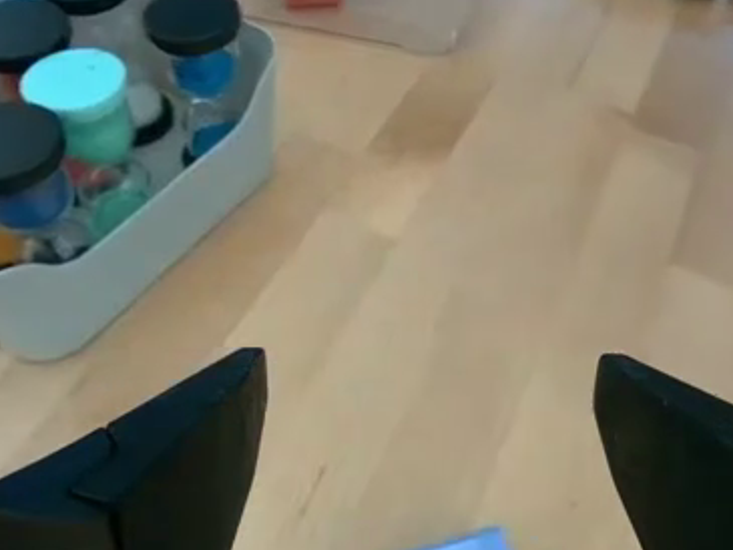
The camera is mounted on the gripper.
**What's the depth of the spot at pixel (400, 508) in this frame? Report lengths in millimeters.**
Roughly 279 millimeters.

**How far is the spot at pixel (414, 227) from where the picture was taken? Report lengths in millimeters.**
About 369 millimeters.

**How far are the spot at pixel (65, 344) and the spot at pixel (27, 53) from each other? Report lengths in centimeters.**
The distance is about 13.4 centimeters.

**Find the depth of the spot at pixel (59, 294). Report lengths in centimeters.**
Depth: 27.6 centimeters.

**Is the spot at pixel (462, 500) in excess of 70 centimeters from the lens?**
No.

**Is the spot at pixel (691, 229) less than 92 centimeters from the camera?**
Yes.

